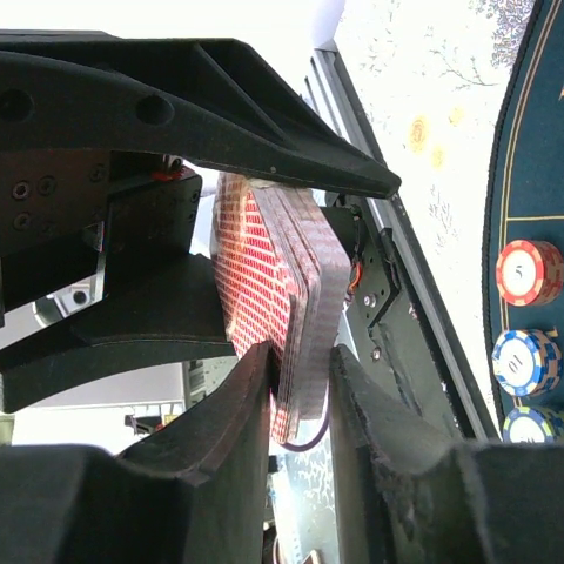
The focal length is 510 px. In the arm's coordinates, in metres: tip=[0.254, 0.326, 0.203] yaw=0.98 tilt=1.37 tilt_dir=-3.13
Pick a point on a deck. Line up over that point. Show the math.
Deck: at (277, 264)
Spot straight below the gripper: (301, 350)
Gap right in the image ≈ 0.017 m, after correcting for the viewing angle (in raw pixels, the point is left of the landing spot)
Gap up in the image ≈ 0.023 m
Image right, in the arm's axes = (cos(yaw), sin(yaw)) = (cos(0.98), sin(0.98)) = (0.557, 0.830)
Image up, in the arm's axes = (-sin(yaw), cos(yaw)) = (-0.830, 0.557)
Move = gap right × image right + gap up × image up = 0.017 × (0.557, 0.830) + 0.023 × (-0.830, 0.557) = (-0.010, 0.027) m
New position = tip + move = (0.254, 0.326) + (-0.010, 0.027) = (0.244, 0.353) m
Length of the move = √((-0.010)² + 0.027²) = 0.029 m
Lined up before moving (within 0.02 m)? 0.029 ≥ 0.02, so no
